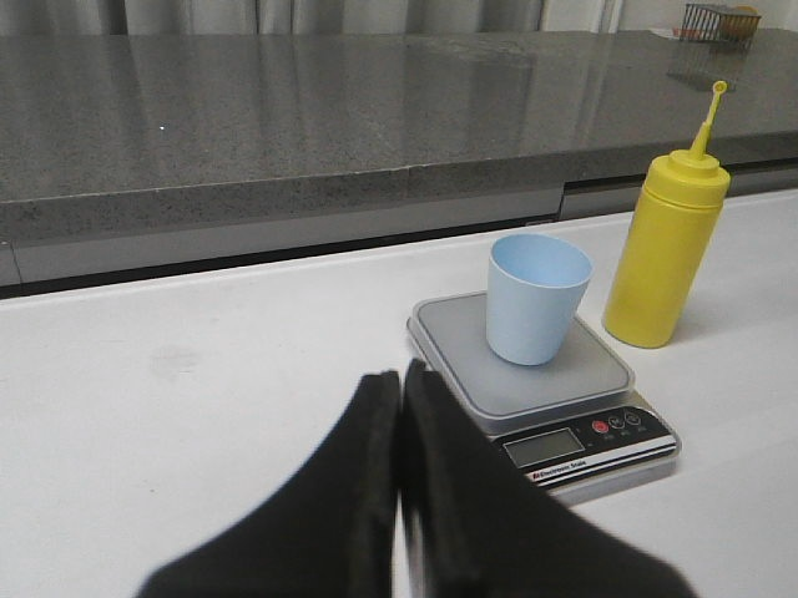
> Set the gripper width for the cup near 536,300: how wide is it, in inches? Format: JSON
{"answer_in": 2.7}
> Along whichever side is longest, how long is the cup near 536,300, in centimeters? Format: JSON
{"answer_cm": 10.2}
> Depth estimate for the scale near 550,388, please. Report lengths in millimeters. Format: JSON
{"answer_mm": 458}
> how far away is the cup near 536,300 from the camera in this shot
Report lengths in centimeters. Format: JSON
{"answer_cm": 42.9}
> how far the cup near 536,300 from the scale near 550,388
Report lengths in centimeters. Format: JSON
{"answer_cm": 7.4}
